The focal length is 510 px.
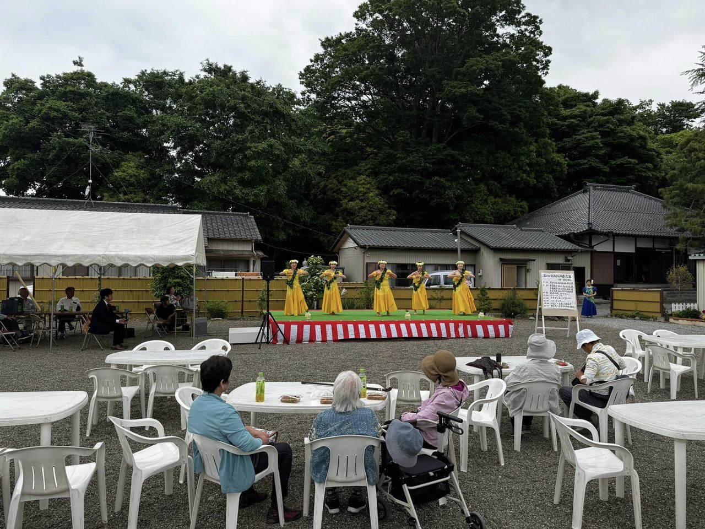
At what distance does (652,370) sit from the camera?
731 cm

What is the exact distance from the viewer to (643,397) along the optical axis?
691cm

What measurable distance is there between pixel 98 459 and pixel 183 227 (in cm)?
886

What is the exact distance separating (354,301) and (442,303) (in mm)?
3479

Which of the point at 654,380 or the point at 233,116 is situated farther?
the point at 233,116

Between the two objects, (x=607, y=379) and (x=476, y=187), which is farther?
(x=476, y=187)

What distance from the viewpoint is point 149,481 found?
4.08m

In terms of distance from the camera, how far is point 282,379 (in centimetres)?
774

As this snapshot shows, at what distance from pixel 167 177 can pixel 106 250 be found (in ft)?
53.1

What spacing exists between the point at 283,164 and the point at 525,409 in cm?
2208

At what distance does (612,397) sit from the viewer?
15.3 feet

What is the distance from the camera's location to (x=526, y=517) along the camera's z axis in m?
3.52

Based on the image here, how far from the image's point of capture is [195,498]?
331cm

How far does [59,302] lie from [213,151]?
13.5 m

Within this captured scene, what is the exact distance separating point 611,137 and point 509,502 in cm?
3521

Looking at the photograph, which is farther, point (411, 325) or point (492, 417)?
point (411, 325)

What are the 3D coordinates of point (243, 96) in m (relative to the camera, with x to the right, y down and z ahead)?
(-5.32, -8.21, 24.89)

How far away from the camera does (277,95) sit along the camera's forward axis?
27500 millimetres

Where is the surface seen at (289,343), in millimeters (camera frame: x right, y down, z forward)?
(-1503, 1871, 12125)

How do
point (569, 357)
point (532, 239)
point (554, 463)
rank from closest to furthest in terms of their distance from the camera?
point (554, 463), point (569, 357), point (532, 239)

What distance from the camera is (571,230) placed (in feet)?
86.9

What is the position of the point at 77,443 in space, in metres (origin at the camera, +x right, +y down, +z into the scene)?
(-2.15, 1.40, 3.99)

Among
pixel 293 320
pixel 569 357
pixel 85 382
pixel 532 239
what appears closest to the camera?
pixel 85 382
